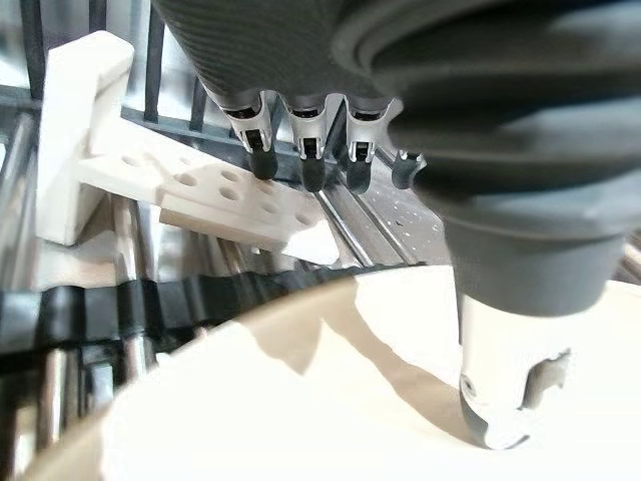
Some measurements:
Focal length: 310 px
Point (514, 370) — depth?
[A] 7 centimetres [B] 3 centimetres [C] 4 centimetres [D] 1 centimetre
Answer:
A
Tell me if point (468, 263) is beyond 9 centimetres from the camera.
[A] No [B] Yes
Answer:
A
Depth of point (140, 461) from the viewer?
[A] 2 centimetres [B] 3 centimetres [C] 7 centimetres [D] 1 centimetre
Answer:
C
Quick one: depth of point (278, 82)?
[A] 12 centimetres [B] 6 centimetres [C] 4 centimetres [D] 9 centimetres
Answer:
D
Determine the distance from point (278, 82) to point (229, 327).
[A] 4 centimetres [B] 7 centimetres [C] 2 centimetres
Answer:
B
how far away is point (286, 14) from the camera in this shot
[A] 3 centimetres [B] 6 centimetres
Answer:
B
what's the real distance point (514, 370) to point (286, 14)
[A] 9 centimetres [B] 5 centimetres
Answer:
A
Could you estimate how far point (229, 327) is from the camera?
[A] 10 centimetres [B] 4 centimetres [C] 15 centimetres [D] 6 centimetres
Answer:
A
